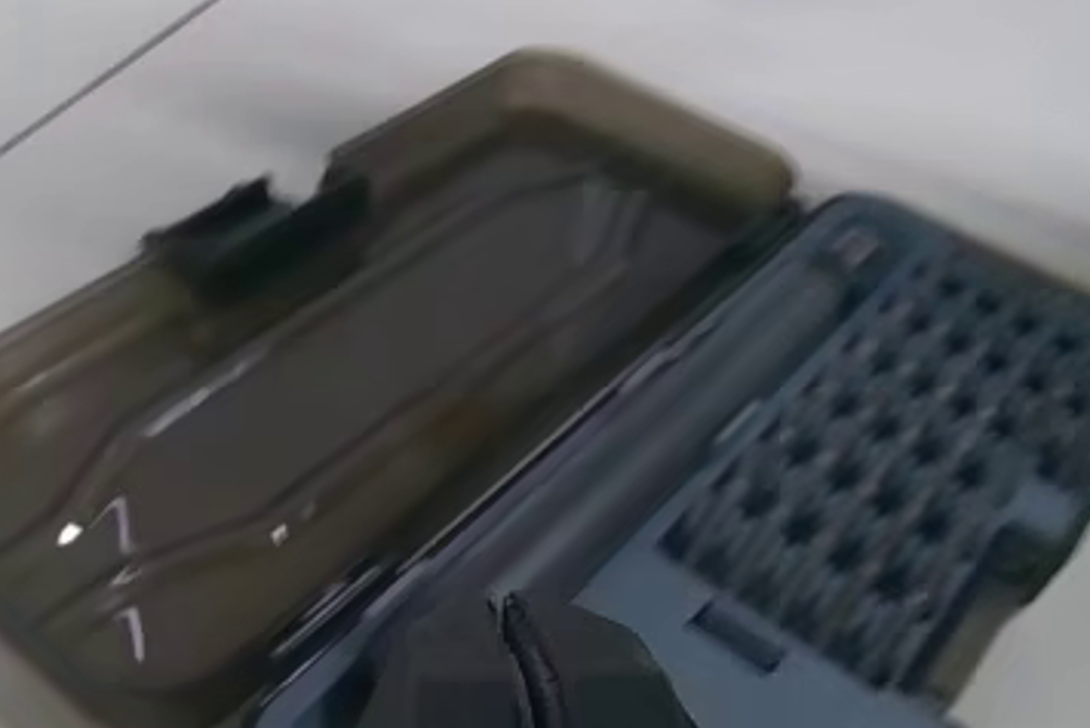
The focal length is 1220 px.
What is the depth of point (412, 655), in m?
0.078
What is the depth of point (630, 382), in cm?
21.1
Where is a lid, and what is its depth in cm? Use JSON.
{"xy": [185, 459], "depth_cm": 20.2}
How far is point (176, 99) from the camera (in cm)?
28.7
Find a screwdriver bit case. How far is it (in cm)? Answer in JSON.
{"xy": [554, 348], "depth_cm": 23.2}
